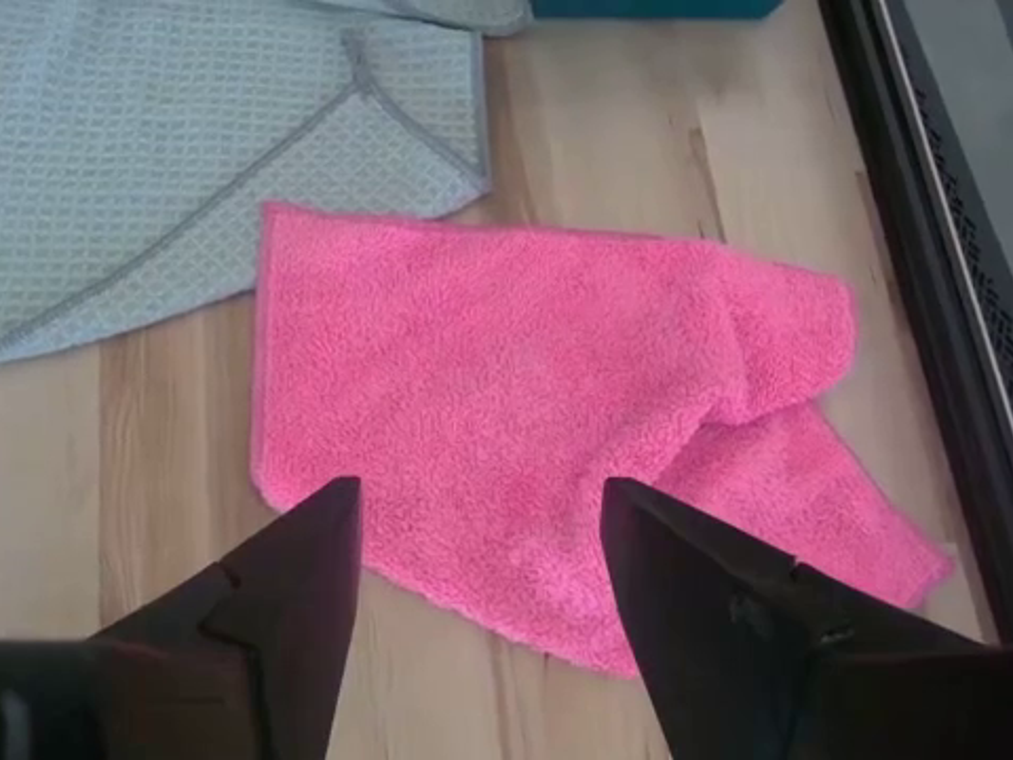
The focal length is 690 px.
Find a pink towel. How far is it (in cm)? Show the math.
Position in the image: (562, 412)
Endpoints: (253, 425), (867, 476)
Size in the image = sqrt((867 - 253)^2 + (476 - 425)^2) = 616 px
Real size ≈ 28.9 cm
Distance from the camera = focal length * real size / size in the image = 690 * 28.9 / 616 = 32.4 cm
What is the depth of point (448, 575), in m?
0.29
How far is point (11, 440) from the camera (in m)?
0.28
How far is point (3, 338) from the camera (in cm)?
28.6
